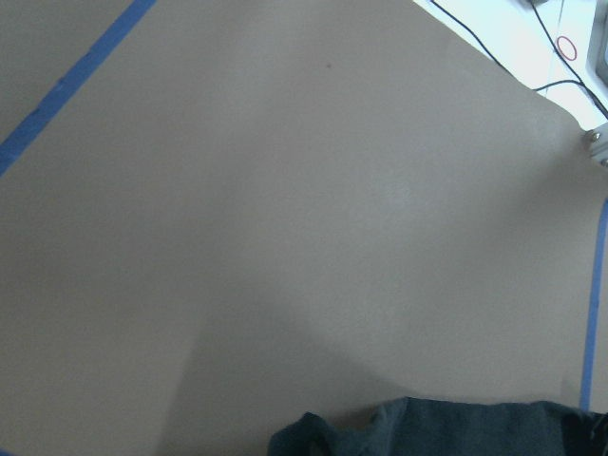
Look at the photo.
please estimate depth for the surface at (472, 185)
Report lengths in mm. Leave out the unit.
400
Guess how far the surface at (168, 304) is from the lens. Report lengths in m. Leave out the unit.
0.240
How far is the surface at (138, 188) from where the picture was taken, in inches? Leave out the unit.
10.2
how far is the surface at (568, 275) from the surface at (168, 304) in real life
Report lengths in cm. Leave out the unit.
37.0
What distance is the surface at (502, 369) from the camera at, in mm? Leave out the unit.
336
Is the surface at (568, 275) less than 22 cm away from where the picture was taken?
No
